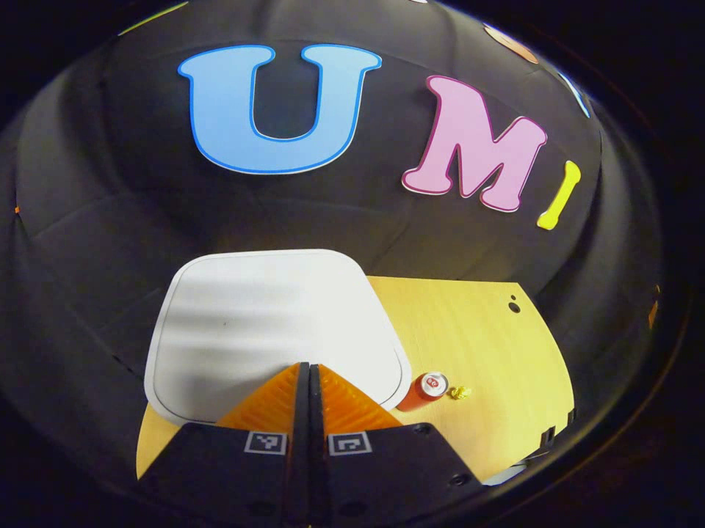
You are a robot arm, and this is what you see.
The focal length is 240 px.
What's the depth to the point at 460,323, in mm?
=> 602 mm
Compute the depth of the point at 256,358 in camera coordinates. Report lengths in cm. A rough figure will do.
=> 16 cm
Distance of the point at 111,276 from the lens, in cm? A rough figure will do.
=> 38 cm
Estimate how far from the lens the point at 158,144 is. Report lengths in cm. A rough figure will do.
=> 27 cm
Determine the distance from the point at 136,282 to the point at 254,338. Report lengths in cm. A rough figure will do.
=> 63 cm
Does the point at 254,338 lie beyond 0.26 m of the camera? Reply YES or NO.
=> NO
